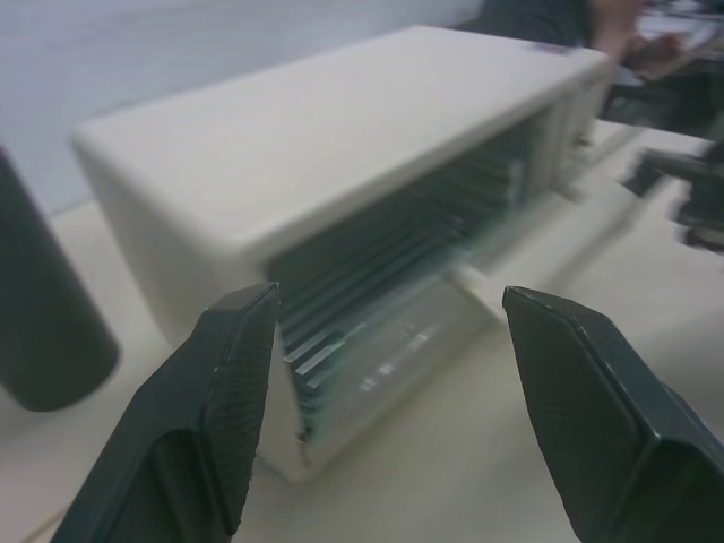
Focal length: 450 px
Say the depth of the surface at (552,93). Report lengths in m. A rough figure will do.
0.26 m or so.

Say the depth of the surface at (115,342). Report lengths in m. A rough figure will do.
0.38 m or so.

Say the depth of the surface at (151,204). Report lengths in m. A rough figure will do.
0.19 m or so.

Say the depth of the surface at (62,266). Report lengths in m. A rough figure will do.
0.31 m or so.

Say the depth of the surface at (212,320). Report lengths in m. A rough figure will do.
0.08 m or so.

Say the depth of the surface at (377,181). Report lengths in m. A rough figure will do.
0.19 m or so.

